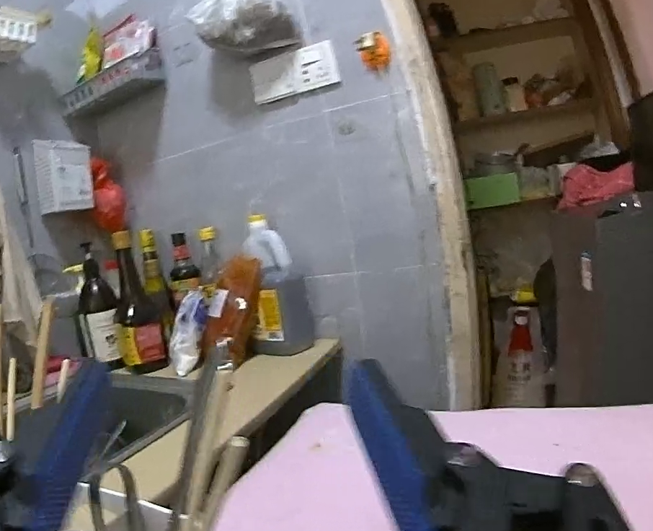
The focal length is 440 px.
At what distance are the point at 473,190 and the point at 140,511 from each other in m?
1.799

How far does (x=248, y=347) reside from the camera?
797 millimetres

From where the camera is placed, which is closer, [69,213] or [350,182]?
[350,182]

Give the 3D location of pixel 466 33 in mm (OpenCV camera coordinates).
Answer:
(693, -1019, 1758)

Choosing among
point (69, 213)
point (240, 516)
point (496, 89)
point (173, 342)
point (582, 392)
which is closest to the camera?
point (240, 516)

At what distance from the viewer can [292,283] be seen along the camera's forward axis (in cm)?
77.3

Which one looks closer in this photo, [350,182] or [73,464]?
[73,464]

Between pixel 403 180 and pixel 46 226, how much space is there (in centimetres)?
72.6

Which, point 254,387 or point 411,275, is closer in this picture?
point 254,387

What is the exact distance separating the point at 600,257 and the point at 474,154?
1.022 meters

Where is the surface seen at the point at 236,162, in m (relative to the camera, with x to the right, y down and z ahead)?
(-0.173, -0.203, 0.848)

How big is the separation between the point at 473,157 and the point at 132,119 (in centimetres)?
146.6

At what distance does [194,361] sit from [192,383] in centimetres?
6.4

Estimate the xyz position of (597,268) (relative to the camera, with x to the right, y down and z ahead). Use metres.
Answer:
(0.700, 0.014, 0.979)

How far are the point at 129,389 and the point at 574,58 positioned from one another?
6.961 ft

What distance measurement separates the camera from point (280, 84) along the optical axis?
0.782 meters

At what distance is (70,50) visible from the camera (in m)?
0.877

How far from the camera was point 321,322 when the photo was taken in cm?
84.0

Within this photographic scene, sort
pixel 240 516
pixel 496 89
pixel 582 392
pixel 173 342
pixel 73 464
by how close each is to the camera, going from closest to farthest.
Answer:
pixel 73 464 → pixel 240 516 → pixel 173 342 → pixel 582 392 → pixel 496 89

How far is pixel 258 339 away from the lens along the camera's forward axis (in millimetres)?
776

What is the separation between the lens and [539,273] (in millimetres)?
1567

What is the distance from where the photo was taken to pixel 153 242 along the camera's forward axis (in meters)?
0.906

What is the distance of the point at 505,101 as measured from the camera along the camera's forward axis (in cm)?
178.8
